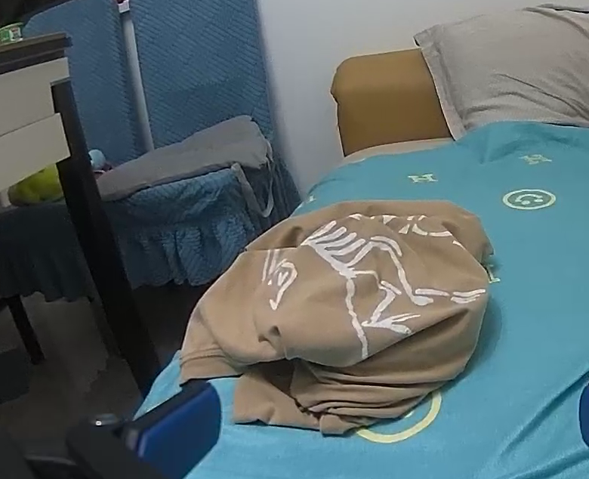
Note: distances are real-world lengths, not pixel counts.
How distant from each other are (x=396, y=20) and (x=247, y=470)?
1158mm

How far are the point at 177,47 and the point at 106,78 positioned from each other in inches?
9.51

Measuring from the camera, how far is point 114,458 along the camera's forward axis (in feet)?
0.26

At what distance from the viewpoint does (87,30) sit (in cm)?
146.6

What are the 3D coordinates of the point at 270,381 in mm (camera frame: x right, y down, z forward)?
(-21, 110, 431)

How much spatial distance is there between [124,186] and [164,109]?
1.272ft

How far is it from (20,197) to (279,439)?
1116 millimetres

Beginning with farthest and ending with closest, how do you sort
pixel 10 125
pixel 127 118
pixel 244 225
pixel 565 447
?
pixel 127 118 → pixel 244 225 → pixel 10 125 → pixel 565 447

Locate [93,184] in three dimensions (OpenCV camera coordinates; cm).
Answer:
(-34.1, -9.1, 89.9)

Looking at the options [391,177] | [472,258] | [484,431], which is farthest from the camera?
[391,177]

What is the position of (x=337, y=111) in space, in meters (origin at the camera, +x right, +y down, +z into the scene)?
(0.103, -0.325, 1.398)

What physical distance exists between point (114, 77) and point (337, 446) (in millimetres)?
1376

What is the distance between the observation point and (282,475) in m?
0.36

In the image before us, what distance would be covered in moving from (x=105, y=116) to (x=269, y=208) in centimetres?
63.9

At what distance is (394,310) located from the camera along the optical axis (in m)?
0.42

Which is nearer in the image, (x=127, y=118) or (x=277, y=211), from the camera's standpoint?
(x=277, y=211)

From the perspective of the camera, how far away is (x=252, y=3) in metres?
1.36

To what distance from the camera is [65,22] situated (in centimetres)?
147.4

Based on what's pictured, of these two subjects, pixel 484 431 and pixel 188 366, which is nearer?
pixel 484 431

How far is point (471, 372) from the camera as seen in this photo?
1.346 ft

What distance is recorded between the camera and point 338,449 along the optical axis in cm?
37.8

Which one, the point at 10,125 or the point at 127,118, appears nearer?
the point at 10,125

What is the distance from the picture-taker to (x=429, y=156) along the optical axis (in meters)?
0.99
